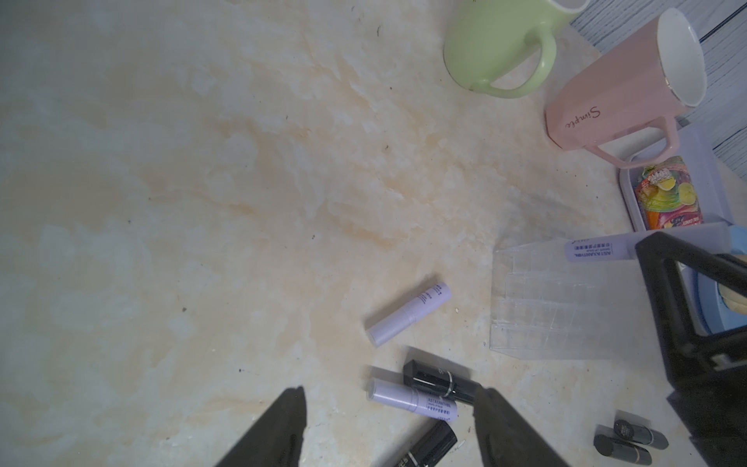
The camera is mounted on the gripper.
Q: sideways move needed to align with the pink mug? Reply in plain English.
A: It's 0.221 metres to the right.
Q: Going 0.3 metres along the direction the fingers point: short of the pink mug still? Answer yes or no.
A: No
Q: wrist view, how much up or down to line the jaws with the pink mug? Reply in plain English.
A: Estimate: 0.105 metres up.
